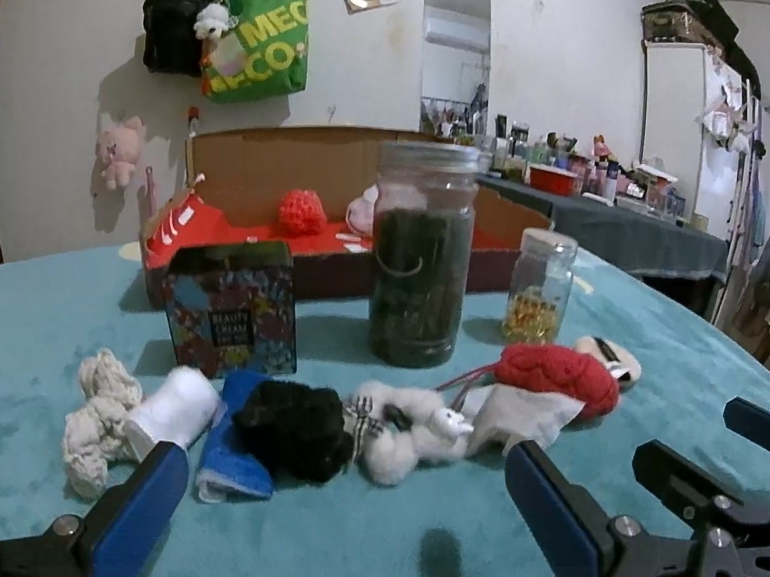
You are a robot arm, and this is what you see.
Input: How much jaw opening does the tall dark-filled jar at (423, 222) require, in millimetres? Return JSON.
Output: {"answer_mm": 53}
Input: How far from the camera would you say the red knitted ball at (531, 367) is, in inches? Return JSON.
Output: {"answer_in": 7.3}
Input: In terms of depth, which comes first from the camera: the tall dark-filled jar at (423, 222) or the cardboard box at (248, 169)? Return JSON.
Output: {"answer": "tall dark-filled jar"}
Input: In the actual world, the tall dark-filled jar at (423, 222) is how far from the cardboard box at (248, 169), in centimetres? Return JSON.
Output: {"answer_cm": 36.5}
